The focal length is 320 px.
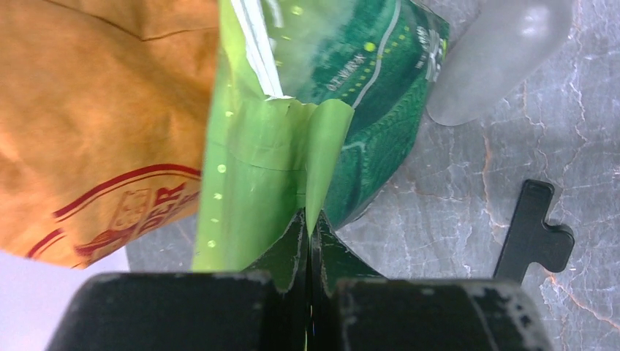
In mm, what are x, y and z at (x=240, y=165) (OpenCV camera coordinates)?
(-33, -5, 141)

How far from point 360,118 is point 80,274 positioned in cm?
52.3

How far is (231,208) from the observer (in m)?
0.144

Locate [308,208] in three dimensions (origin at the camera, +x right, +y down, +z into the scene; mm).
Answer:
(-3, 13, 127)

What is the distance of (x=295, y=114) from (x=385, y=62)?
0.071m

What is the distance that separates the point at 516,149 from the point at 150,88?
0.956ft

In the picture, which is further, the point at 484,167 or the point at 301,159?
the point at 484,167

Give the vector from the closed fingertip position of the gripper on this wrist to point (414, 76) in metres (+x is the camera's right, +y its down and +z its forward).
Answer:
(0.063, -0.081, 0.046)

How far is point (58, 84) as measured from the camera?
19.0cm

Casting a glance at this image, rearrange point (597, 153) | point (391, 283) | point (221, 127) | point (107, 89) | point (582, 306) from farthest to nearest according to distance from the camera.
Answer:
point (582, 306), point (597, 153), point (107, 89), point (221, 127), point (391, 283)

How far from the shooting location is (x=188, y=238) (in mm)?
456

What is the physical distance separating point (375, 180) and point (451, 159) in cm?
10.8

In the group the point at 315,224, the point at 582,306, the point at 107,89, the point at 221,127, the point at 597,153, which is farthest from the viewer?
the point at 582,306

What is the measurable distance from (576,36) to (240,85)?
0.824 ft

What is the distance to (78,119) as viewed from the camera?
0.624 feet

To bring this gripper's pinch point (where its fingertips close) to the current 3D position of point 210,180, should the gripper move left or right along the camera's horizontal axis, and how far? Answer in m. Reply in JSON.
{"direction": "left", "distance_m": 0.049}

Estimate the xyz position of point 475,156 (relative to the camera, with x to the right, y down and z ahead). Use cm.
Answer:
(14.1, -1.8, 27.6)

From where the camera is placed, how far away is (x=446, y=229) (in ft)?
0.988

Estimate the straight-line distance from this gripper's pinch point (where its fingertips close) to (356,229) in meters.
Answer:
0.201

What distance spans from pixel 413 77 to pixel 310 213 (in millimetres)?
122

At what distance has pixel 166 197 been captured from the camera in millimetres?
249

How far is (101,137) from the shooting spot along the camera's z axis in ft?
0.642

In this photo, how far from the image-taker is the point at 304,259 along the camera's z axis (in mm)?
90

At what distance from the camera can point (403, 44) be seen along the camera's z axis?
7.05 inches

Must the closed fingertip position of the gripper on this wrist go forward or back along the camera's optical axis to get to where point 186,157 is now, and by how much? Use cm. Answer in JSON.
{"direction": "forward", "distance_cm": 9.9}

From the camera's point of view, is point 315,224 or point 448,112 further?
point 448,112
